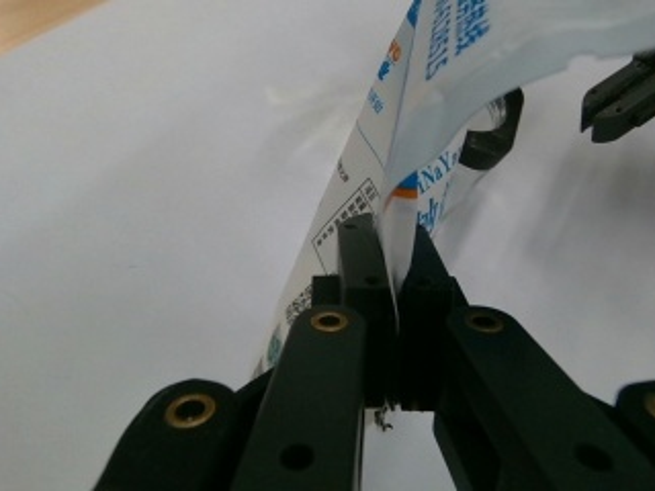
Operator: The spot at (260, 285) closer than 600 mm to the lens?
Robot: yep
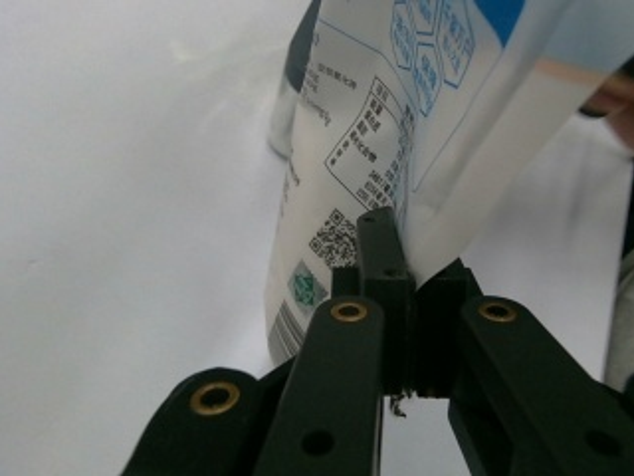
Operator: The spot at (165, 260) closer than 100 mm to the lens?
Robot: nope
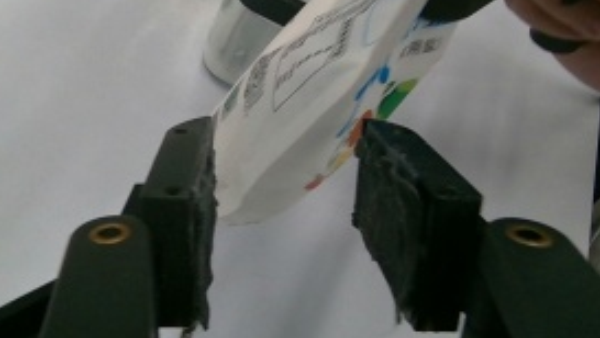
Operator: The spot at (374, 290) closer than 100 mm to the lens?
Robot: nope
